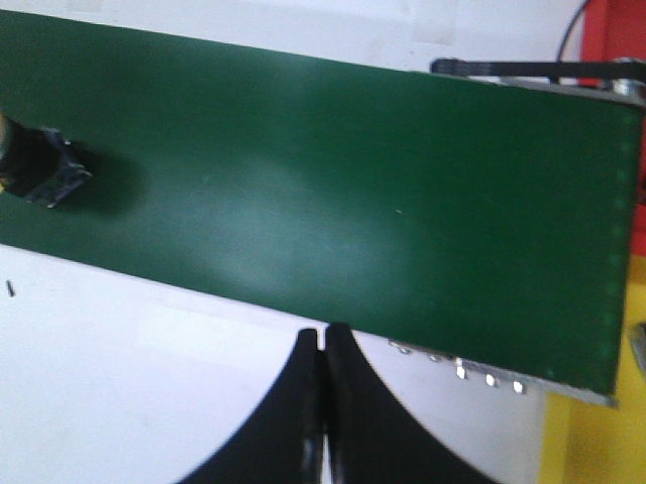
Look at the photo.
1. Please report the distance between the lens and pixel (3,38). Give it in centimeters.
Somewhere near 33.1 cm.
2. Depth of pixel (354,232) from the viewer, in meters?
It's roughly 0.272 m from the lens.
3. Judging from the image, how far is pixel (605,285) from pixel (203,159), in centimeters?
About 22.8 cm apart.
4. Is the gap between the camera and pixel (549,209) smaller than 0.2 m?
No
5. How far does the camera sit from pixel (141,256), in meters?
I'd estimate 0.284 m.
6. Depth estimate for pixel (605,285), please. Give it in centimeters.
Approximately 25.1 cm.
